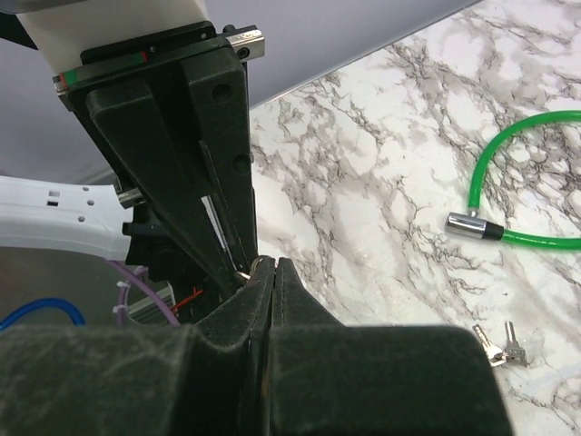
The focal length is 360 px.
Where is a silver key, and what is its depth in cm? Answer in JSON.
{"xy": [515, 351], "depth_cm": 33.9}
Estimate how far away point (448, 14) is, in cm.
62.2
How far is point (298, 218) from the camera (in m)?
0.476
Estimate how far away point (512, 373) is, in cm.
33.4
